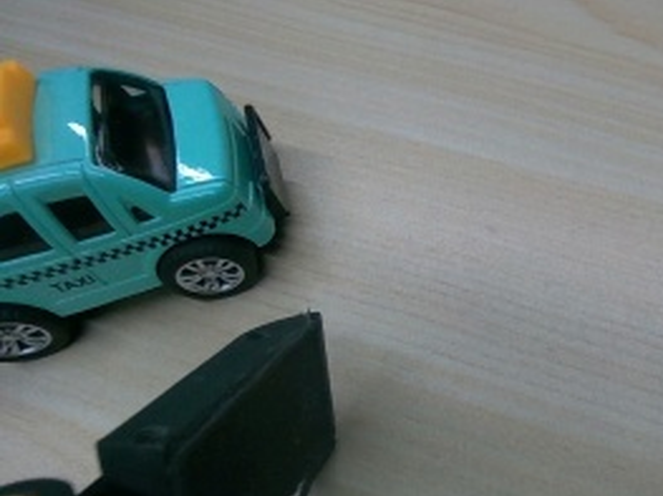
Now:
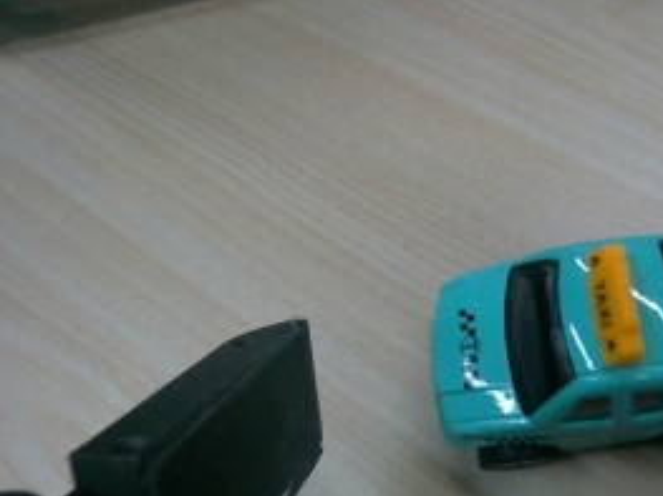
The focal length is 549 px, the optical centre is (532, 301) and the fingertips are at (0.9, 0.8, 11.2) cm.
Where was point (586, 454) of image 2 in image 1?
[97, 321]
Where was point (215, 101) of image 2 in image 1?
out of view
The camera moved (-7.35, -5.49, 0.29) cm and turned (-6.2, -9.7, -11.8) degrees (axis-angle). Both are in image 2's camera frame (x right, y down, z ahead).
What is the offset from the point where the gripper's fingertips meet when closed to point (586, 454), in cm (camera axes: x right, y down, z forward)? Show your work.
Match in image 1: (97, 321)
Lens distortion: small
With the camera's turn undone = (97, 321) rotated by (6.2, 9.7, 11.8) degrees = (238, 191)
Shift in x = 238 − 586 = -348 px
Pixels from centre = 238 − 532 = -294 px
Depth = (focal length × move right − pixels from centre × move ahead) ÷ shift = (549 × (-7.35) − (-294) × 0.29) ÷ (-348) = (-4035.15 − (-85.26)) ÷ (-348) = -3949.89 ÷ (-348) = 11.4 cm
Right of the camera = (x − centre x) × depth ÷ focal length = (586 − 532) × 11.4 ÷ 549 = 1.1 cm
Down from the camera = (y − centre y) × depth ÷ focal length = (454 − 301) × 11.4 ÷ 549 = 3.2 cm
From the fingertips = (right, down, depth) − fingertips = (1.1, 3.2, 11.4) − (0.9, 0.8, 11.2) = (0.2, 2.4, 0.2) cm
Is that point where the fingertips would close? no
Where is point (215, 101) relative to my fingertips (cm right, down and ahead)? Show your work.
Match in image 1: out of view, so can't triangulate
Estimated depth ≈ 16.2 cm
Right of the camera = (x − centre x) × depth ÷ focal length = (215 − 532) × 16.2 ÷ 549 = -9.4 cm
Down from the camera = (y − centre y) × depth ÷ focal length = (101 − 301) × 16.2 ÷ 549 = -5.9 cm
From the fingertips = (right, down, depth) − fingertips = (-9.4, -5.9, 16.2) − (0.9, 0.8, 11.2) = (-10.3, -6.7, 5.0) cm
Is that point where the fingertips would close? no
